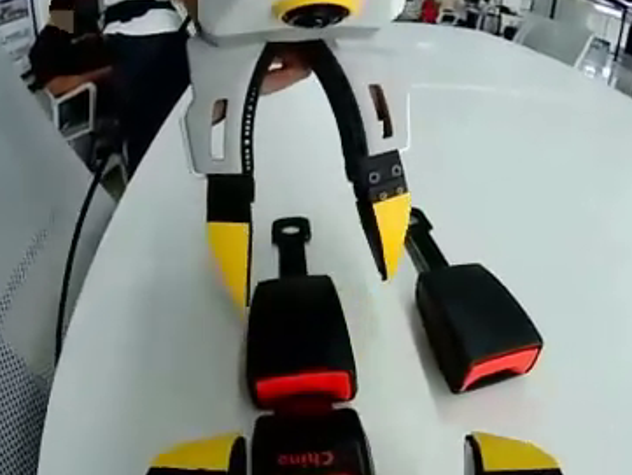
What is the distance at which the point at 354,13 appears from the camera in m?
0.112

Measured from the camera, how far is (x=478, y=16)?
152.97 inches

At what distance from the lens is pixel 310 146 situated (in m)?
0.393

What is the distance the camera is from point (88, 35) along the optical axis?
134.7 centimetres

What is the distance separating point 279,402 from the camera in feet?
0.516

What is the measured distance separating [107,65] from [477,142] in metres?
1.653

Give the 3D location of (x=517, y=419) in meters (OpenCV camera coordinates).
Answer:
(0.104, 0.092, 0.155)

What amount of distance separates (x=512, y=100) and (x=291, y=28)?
0.526 metres

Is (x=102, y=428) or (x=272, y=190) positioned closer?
(x=102, y=428)

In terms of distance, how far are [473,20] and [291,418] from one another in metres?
5.280

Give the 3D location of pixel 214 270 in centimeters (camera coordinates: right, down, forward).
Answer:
(-7.1, 2.2, 25.2)

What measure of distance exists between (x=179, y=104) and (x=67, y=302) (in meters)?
0.423

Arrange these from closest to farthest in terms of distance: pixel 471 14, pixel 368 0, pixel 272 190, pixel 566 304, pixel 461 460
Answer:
pixel 368 0
pixel 461 460
pixel 566 304
pixel 272 190
pixel 471 14

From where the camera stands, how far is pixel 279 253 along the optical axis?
25.6cm

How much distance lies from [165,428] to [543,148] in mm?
469

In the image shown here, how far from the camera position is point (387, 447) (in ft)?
0.498

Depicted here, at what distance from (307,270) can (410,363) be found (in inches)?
3.67

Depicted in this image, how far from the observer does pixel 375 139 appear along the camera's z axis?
170mm

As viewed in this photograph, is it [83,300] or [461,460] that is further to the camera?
[83,300]

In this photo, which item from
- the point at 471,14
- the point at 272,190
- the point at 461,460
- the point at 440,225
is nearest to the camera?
the point at 461,460

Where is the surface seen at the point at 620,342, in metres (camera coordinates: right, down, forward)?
(0.205, 0.064, 0.181)

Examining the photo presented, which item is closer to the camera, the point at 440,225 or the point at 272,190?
the point at 440,225

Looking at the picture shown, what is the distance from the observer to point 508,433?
14.9 centimetres
